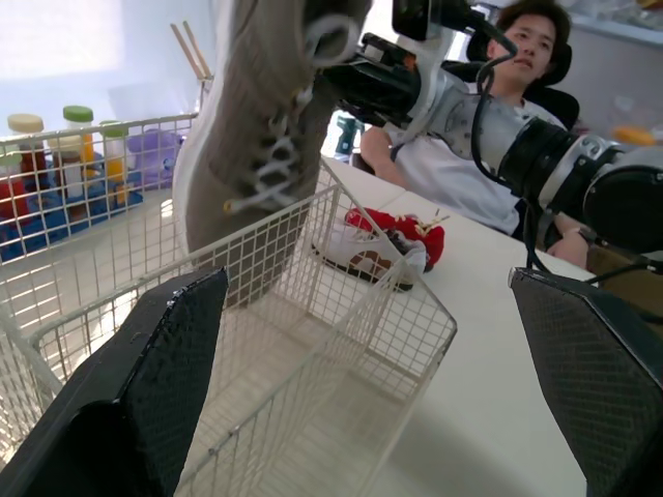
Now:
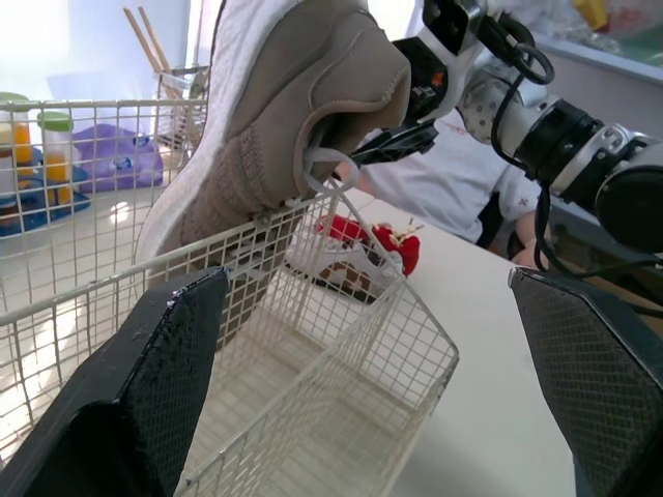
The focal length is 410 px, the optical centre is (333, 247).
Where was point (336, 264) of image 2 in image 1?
[357, 253]
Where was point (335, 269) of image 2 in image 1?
[356, 258]
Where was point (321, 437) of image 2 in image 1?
[336, 406]
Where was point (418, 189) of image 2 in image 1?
[451, 180]
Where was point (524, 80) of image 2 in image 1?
moved
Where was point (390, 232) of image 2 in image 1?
[415, 223]
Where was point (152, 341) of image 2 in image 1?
on the gripper
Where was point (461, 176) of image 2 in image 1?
hidden
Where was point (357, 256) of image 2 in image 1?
[377, 245]
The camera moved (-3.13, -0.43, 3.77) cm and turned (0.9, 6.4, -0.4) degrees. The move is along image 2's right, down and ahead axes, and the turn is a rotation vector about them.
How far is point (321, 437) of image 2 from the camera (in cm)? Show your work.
Match in image 1: (336, 406)
Lens distortion: small
Corrected for the turn = (336, 406) rotated by (-0.9, -6.4, 0.4) degrees = (289, 414)
Disparity in x = 289 - 321 = -32 px
Pixels from centre = 289 - 333 = -44 px
Depth = (focal length * move right - pixels from centre * move ahead) / disparity = (410 * (-3.13) - (-44) * 3.77) / (-32) = (-1283.3 - (-165.88)) / (-32) = -1117.42 / (-32) = 34.9 cm
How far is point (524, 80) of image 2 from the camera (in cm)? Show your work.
Match in image 1: it moved, so can't triangulate
Depth ~ 31.2 cm
